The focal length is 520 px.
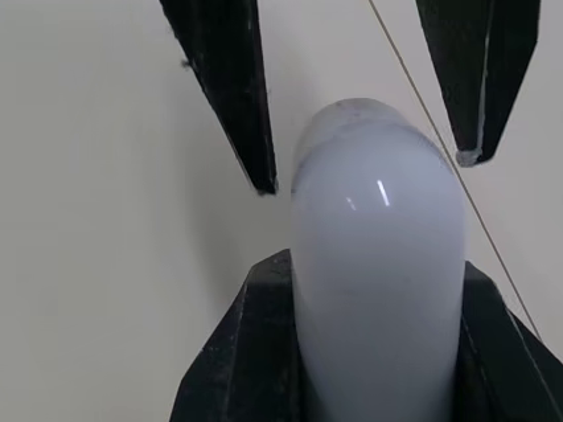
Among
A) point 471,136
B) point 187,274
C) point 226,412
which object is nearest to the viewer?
point 226,412

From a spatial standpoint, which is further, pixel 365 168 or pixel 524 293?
pixel 524 293

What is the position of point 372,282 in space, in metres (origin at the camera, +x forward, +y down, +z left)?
(0.058, 0.008, -0.010)

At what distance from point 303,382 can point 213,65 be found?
0.04 metres

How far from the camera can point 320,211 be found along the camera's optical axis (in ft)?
0.20

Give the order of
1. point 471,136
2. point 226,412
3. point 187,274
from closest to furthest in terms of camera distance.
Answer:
point 226,412, point 471,136, point 187,274

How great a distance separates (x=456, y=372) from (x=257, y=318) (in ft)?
0.09

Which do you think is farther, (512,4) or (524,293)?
(524,293)

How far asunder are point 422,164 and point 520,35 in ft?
0.10

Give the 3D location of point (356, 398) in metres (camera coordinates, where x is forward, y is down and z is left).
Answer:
(0.062, 0.023, -0.009)

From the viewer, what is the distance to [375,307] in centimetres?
5.9

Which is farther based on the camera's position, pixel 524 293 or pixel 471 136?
pixel 524 293

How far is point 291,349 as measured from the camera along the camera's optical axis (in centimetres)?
6.3

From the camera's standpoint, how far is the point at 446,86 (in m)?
0.09

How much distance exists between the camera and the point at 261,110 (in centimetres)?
7.6

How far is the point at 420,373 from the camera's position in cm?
6.1

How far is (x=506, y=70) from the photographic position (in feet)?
0.24

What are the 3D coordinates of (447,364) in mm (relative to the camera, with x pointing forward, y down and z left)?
(63, 19, -21)

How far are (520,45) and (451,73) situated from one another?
1.3 centimetres

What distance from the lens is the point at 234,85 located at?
0.07 meters

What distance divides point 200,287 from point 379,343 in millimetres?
146

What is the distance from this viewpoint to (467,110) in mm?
80
